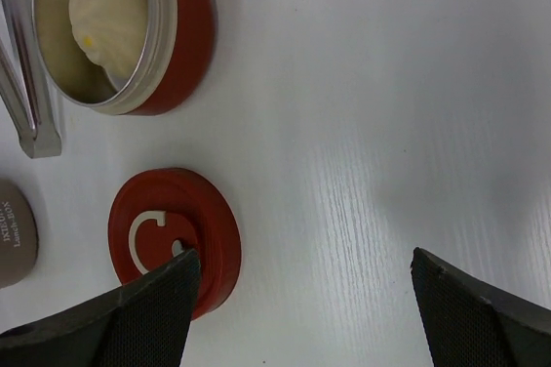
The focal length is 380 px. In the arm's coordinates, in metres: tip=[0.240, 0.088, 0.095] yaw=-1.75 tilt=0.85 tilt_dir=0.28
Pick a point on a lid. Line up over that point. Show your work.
Lid: at (174, 237)
Spot straight below the gripper: (369, 223)
Offset right in the picture ≈ -0.139 m
Offset up in the picture ≈ -0.018 m
Picture right, in the arm's axes = (cos(yaw), sin(yaw)) = (cos(-1.75), sin(-1.75)) = (-0.178, -0.984)
Picture up, in the arm's axes = (-sin(yaw), cos(yaw)) = (0.984, -0.178)
Move = offset right × picture right + offset up × picture up = -0.139 × (-0.178, -0.984) + (-0.018) × (0.984, -0.178) = (0.007, 0.140) m
Goal = tip + move = (0.240, 0.088) + (0.007, 0.140) = (0.247, 0.228) m
Length of the move = √(0.007² + 0.140²) = 0.140 m
Lined up before moving (within 0.02 m)? 0.140 ≥ 0.02, so no
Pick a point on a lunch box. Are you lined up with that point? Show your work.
Lunch box: at (185, 29)
Spot straight below the gripper: (369, 223)
Offset right in the picture ≈ -0.103 m
Offset up in the picture ≈ 0.114 m
Picture right, in the arm's axes = (cos(yaw), sin(yaw)) = (cos(-1.75), sin(-1.75)) = (-0.178, -0.984)
Picture up, in the arm's axes = (-sin(yaw), cos(yaw)) = (0.984, -0.178)
Move = offset right × picture right + offset up × picture up = -0.103 × (-0.178, -0.984) + 0.114 × (0.984, -0.178) = (0.131, 0.081) m
Goal = tip + move = (0.240, 0.088) + (0.131, 0.081) = (0.371, 0.169) m
Length of the move = √(0.131² + 0.081²) = 0.154 m
Lined up (within 0.02 m)? 0.154 ≥ 0.02, so no
